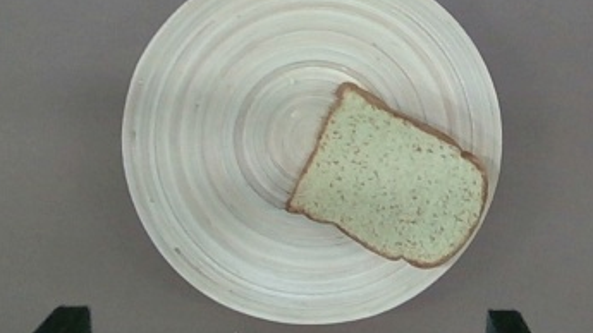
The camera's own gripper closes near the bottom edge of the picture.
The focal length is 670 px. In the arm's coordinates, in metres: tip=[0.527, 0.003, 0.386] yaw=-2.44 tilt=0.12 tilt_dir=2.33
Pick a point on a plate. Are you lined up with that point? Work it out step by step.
Plate: at (238, 76)
Where the gripper would land: (316, 53)
Gap right in the image ≈ -0.065 m
Gap up in the image ≈ -0.017 m
Image right, in the arm's axes = (cos(yaw), sin(yaw)) = (cos(-2.44), sin(-2.44)) = (-0.764, -0.645)
Image up, in the arm's axes = (-sin(yaw), cos(yaw)) = (0.645, -0.764)
Move = gap right · image right + gap up · image up = -0.065 · (-0.764, -0.645) + (-0.017) · (0.645, -0.764) = (0.039, 0.055) m
New position = tip + move = (0.527, 0.003) + (0.039, 0.055) = (0.566, 0.058) m
Distance to move = √(0.039² + 0.055²) = 0.067 m
Lined up (within 0.02 m)? 0.067 ≥ 0.02, so no
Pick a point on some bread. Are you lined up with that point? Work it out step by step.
Bread: at (387, 179)
Where the gripper would land: (316, 53)
Gap right in the image ≈ 0.054 m
Gap up in the image ≈ -0.098 m
Image right, in the arm's axes = (cos(yaw), sin(yaw)) = (cos(-2.44), sin(-2.44)) = (-0.764, -0.645)
Image up, in the arm's axes = (-sin(yaw), cos(yaw)) = (0.645, -0.764)
Move = gap right · image right + gap up · image up = 0.054 · (-0.764, -0.645) + (-0.098) · (0.645, -0.764) = (-0.104, 0.040) m
New position = tip + move = (0.527, 0.003) + (-0.104, 0.040) = (0.423, 0.043) m
Distance to move = √((-0.104)² + 0.040²) = 0.111 m
Lined up (within 0.02 m)? 0.111 ≥ 0.02, so no
